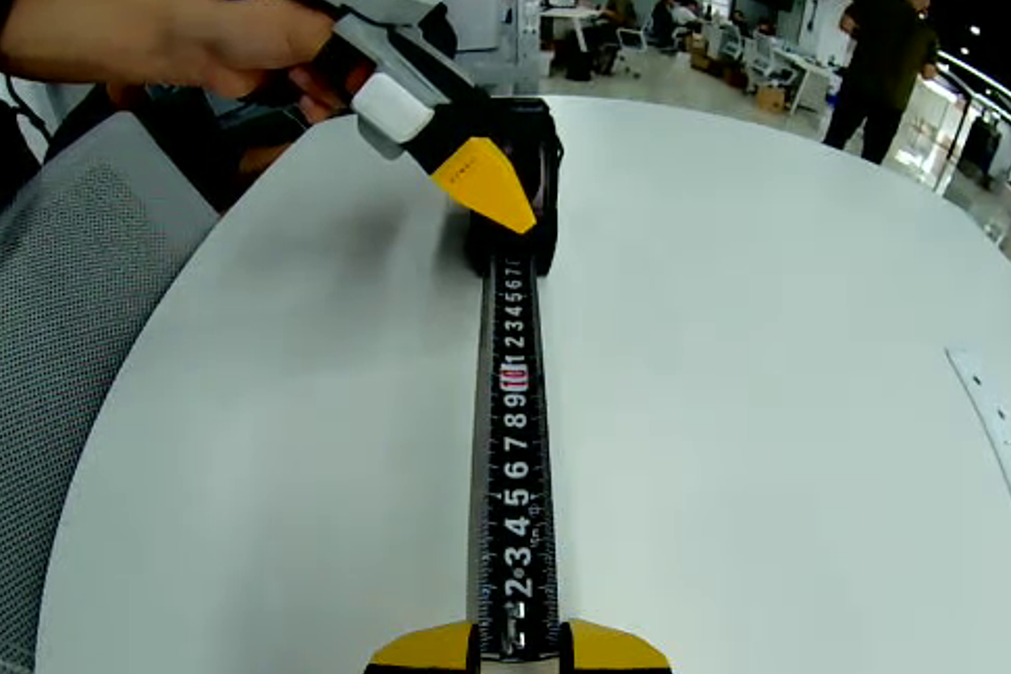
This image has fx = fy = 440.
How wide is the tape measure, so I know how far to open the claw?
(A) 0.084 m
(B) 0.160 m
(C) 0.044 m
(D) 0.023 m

D

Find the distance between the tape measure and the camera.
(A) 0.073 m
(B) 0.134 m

B

